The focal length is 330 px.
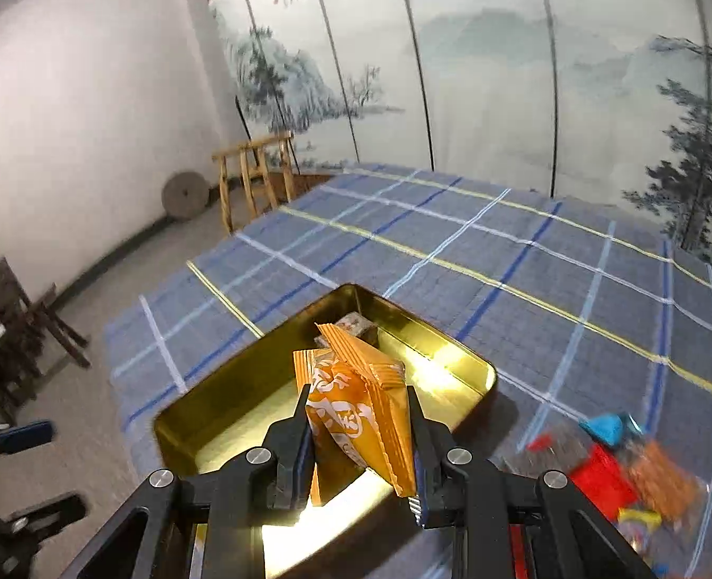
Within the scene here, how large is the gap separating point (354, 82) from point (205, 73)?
84.95 inches

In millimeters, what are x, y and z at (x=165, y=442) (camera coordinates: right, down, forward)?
(-167, 130, 225)

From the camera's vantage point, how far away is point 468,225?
0.468m

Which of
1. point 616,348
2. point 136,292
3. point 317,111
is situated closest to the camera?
point 616,348

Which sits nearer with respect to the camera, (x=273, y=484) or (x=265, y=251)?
(x=273, y=484)

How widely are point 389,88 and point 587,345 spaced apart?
1276 millimetres

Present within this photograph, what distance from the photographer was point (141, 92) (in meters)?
2.080

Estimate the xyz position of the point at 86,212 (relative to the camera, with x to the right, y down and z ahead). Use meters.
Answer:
(-2.475, -0.763, 2.164)

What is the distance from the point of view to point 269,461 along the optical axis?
0.074 metres

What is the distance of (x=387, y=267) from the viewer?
0.419 meters

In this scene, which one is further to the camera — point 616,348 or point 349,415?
point 616,348

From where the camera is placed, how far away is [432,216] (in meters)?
0.505

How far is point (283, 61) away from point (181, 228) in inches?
74.81

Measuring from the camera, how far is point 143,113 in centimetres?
218.9

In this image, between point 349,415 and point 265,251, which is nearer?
point 349,415

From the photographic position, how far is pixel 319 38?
48.16 inches

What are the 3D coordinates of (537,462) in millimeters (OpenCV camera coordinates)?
(123, 114, 171)

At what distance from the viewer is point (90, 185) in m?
2.106

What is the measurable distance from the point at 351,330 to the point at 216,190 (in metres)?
3.291

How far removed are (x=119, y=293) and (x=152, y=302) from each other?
2.147 meters

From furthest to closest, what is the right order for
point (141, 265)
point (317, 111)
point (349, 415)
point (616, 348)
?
point (141, 265)
point (317, 111)
point (616, 348)
point (349, 415)

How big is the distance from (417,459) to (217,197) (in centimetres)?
349.4

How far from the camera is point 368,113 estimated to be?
134.7cm
